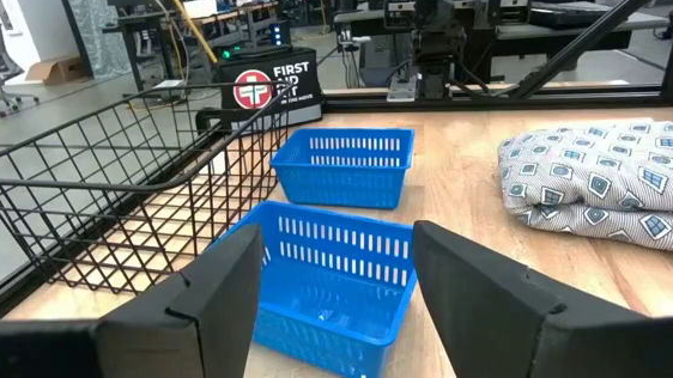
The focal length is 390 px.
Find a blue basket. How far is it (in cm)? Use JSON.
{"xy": [340, 166], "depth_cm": 39.8}
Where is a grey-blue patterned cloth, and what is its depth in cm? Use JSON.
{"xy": [593, 176], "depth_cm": 32.7}
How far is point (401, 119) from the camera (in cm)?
67.3
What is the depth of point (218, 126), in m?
0.673
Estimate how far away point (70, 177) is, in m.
1.940
